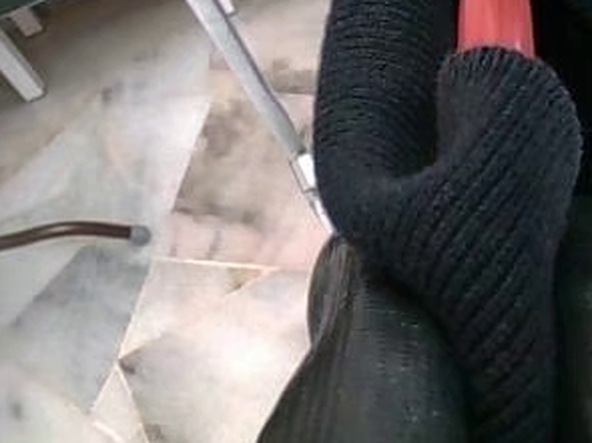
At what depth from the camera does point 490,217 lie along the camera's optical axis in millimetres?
62

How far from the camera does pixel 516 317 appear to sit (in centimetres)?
6.0

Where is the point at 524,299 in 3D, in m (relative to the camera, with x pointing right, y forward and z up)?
(0.017, 0.061, -0.006)

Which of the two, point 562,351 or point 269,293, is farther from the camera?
point 269,293

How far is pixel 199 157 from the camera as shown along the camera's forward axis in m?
1.33

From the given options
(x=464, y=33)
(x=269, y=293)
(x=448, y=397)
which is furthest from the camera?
(x=269, y=293)

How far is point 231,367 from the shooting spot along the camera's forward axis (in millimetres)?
1047

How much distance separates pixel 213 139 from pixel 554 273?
4.241ft

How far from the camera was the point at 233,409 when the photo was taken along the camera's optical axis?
3.301 ft

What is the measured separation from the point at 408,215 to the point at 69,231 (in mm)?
1170

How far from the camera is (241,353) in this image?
1.05 metres

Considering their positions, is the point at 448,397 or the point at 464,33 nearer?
the point at 448,397

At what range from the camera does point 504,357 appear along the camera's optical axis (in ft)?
0.20

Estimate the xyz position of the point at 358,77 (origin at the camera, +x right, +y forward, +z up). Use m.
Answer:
(0.007, 0.088, 0.016)

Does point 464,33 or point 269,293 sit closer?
point 464,33

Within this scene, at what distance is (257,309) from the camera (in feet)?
3.58

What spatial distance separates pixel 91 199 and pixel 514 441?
133.6 centimetres

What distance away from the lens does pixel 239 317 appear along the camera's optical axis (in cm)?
109.4

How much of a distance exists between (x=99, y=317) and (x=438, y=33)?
44.83 inches

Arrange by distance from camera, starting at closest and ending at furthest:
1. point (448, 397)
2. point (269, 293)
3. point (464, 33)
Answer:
point (448, 397) < point (464, 33) < point (269, 293)

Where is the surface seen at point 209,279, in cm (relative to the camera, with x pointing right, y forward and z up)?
(-11.6, 115.5, -8.1)
